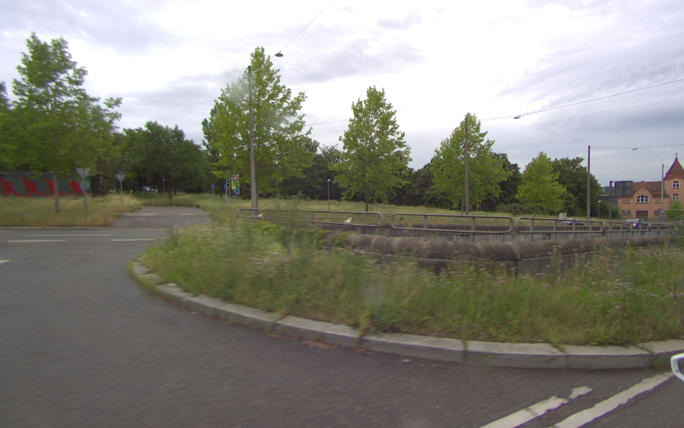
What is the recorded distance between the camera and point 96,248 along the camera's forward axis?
10.8 m

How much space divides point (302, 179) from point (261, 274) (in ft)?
199

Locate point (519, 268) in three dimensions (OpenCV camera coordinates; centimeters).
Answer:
(294, 88, 588)

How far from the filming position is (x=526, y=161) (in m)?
53.3

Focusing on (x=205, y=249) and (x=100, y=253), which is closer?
(x=205, y=249)

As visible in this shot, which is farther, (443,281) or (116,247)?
(116,247)

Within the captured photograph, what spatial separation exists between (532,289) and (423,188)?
6758cm

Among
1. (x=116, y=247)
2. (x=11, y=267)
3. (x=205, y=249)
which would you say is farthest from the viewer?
(x=116, y=247)

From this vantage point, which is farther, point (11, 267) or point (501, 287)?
point (11, 267)

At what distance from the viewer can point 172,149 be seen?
53.5m

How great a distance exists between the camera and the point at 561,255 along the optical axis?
23.3 feet

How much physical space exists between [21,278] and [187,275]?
3396mm

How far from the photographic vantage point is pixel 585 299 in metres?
4.62

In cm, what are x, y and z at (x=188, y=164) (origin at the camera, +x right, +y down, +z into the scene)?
(-2366, -740, 5500)

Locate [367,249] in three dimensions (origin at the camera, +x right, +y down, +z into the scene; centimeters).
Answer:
(46, 61, 632)

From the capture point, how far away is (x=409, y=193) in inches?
2744

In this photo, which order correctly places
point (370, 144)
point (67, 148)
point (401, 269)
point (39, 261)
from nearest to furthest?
point (401, 269) → point (39, 261) → point (67, 148) → point (370, 144)

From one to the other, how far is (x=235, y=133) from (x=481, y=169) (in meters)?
28.8

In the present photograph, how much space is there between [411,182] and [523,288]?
76.7 metres

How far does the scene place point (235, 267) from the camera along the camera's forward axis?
17.6 feet

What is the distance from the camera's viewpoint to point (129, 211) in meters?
29.9

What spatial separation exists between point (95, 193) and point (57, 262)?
110ft

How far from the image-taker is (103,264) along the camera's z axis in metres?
8.34
